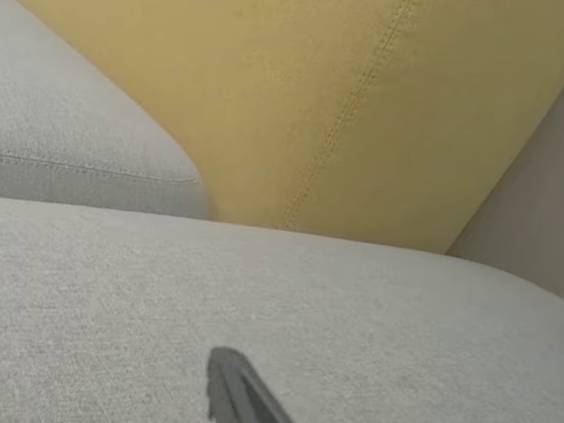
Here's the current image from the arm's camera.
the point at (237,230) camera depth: 0.427m
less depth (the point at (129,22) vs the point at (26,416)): the point at (26,416)
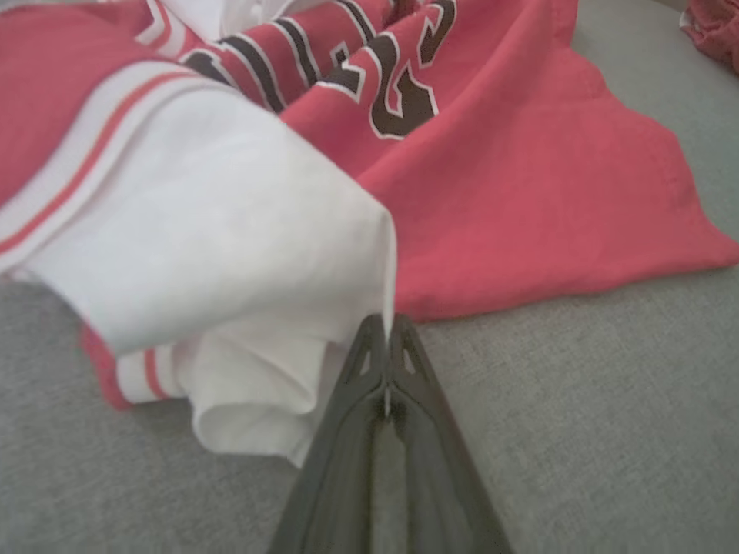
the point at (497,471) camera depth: 0.108m
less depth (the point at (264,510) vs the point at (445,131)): the point at (264,510)
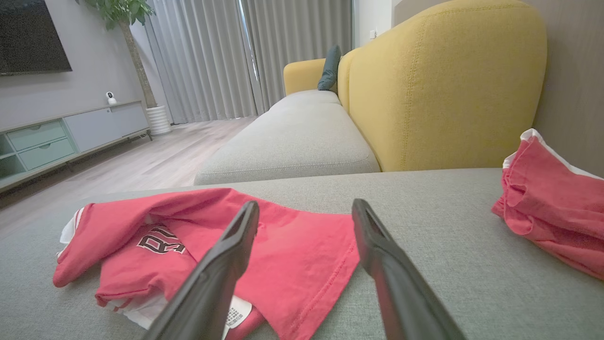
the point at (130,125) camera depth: 2.628m
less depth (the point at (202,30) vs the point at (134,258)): the point at (134,258)
